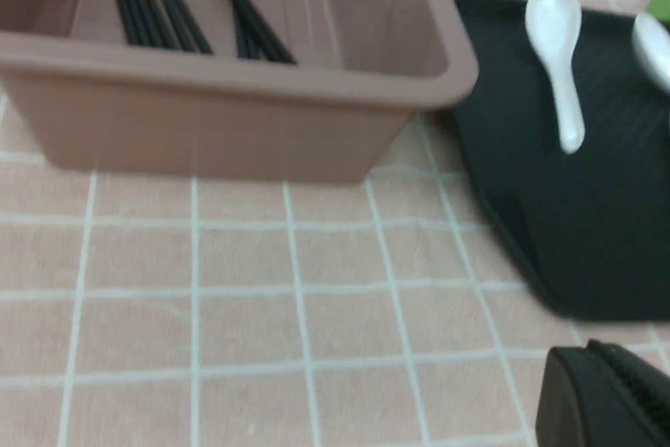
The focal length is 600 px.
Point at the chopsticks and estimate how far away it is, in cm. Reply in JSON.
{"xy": [152, 20], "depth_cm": 38.4}
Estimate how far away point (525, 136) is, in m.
0.41
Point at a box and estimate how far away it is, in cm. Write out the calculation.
Location: (199, 121)
Edge pixels: (3, 88), (471, 88)
Size in the image = 471 - 3 = 468 px
Actual size ~ 19.4 cm
Depth = focal length * actual size / size in the image = 600 * 19.4 / 468 = 24.9 cm
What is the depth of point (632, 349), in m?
0.32
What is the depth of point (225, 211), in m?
0.31
